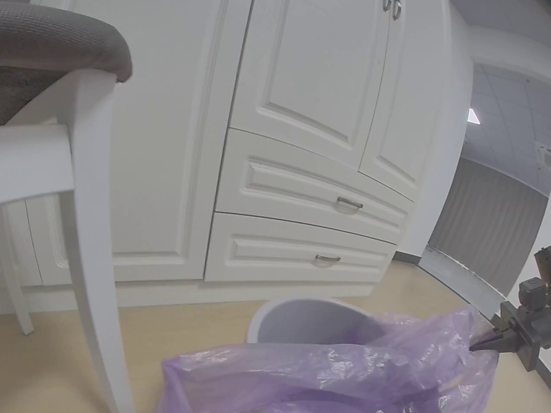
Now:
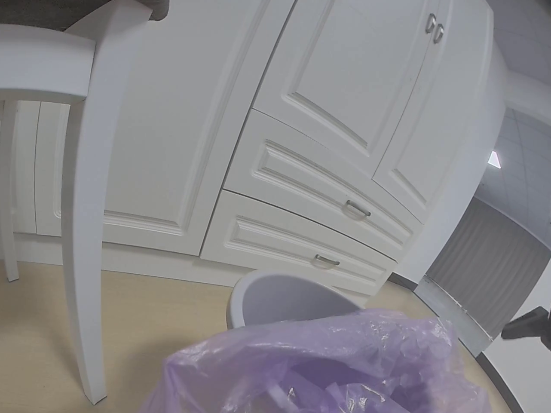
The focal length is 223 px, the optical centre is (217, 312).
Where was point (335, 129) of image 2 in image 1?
[313, 130]
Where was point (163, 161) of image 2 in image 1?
[153, 196]
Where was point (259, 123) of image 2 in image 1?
[239, 141]
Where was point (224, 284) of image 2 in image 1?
[232, 300]
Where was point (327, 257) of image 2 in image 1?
[327, 255]
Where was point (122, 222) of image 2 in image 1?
[124, 261]
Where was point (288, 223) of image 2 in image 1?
[284, 231]
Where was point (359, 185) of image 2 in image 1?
[347, 180]
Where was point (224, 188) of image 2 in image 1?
[216, 211]
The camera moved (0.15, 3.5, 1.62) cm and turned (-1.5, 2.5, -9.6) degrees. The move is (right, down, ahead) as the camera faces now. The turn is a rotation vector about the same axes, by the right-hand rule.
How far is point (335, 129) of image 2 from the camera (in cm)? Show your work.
In image 1: (313, 130)
Lens distortion: too large to triangulate
Estimated depth ~ 39.0 cm
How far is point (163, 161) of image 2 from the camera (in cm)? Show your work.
In image 1: (153, 196)
Lens distortion: too large to triangulate
Estimated depth ~ 39.1 cm
